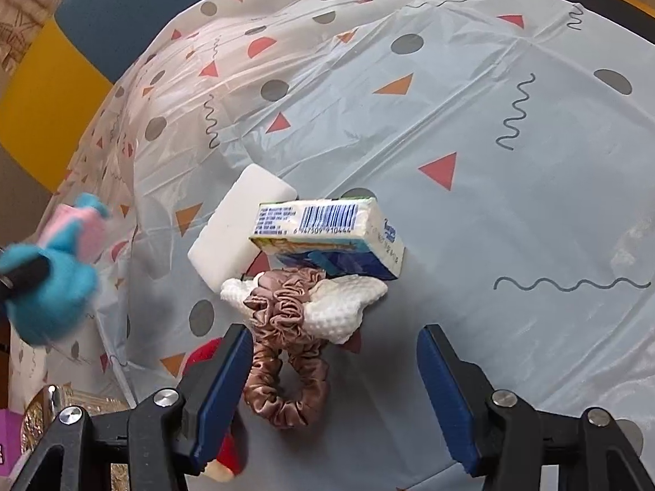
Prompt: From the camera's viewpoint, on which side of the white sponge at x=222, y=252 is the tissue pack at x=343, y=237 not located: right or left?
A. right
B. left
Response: B

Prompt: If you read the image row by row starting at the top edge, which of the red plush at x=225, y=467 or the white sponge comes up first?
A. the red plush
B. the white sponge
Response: B

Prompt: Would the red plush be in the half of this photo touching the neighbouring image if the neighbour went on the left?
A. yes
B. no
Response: A

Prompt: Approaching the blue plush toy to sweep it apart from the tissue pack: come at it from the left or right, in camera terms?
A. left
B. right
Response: B

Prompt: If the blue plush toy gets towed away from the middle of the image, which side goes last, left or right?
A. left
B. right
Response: B

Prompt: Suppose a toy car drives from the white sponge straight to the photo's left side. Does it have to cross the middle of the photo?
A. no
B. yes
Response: A

